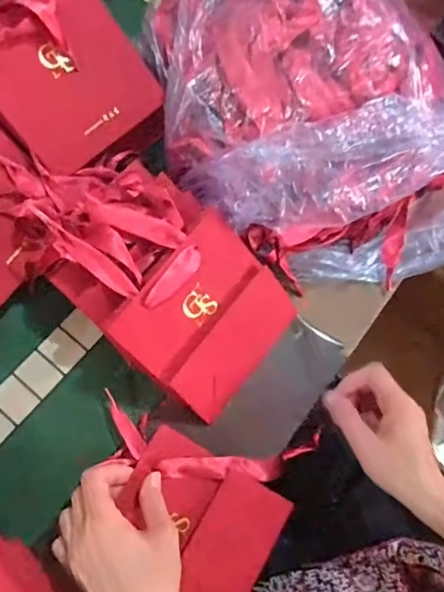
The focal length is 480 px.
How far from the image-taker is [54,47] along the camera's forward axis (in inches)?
17.70

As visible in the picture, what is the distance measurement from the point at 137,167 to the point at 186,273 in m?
0.124

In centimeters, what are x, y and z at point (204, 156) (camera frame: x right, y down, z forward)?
(-1.6, -12.3, 43.9)

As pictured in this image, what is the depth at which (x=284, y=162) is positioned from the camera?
0.399 meters

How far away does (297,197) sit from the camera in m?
0.406

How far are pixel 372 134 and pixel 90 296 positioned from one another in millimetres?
261

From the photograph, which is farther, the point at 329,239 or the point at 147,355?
the point at 329,239

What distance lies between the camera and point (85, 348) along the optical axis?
1.487ft

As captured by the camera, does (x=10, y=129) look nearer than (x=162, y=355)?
No

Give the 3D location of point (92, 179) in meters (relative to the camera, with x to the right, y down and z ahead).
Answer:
(-0.124, -0.110, 0.462)

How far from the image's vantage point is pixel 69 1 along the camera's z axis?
449 mm

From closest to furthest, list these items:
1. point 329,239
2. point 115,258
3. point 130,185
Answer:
point 115,258, point 130,185, point 329,239

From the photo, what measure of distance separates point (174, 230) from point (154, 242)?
0.064 feet

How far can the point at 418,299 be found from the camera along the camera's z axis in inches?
37.91

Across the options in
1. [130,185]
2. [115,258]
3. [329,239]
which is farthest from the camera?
[329,239]

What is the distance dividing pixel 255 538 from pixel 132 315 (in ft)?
0.721

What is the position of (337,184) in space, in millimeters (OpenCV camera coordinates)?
(96, -93, 420)

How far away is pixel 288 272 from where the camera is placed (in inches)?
18.77

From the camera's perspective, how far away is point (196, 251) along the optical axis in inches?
16.20

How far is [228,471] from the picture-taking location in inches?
16.26

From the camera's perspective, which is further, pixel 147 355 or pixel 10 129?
pixel 10 129

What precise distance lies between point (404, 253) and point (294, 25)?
0.762 feet
